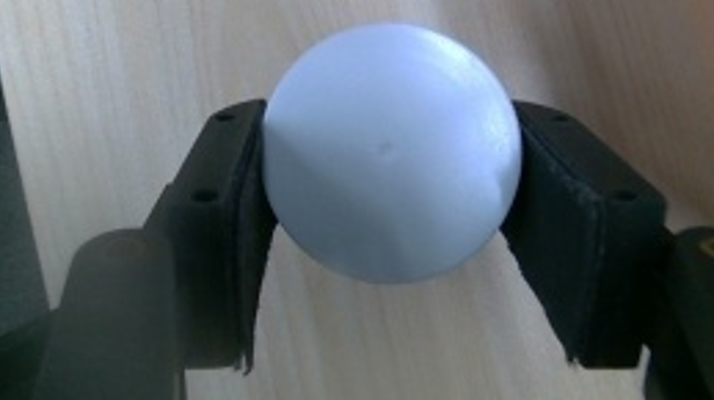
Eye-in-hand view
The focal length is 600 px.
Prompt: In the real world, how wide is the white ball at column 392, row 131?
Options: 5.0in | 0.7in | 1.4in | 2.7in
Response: 1.4in

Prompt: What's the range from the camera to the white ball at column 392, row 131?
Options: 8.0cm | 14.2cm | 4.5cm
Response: 8.0cm

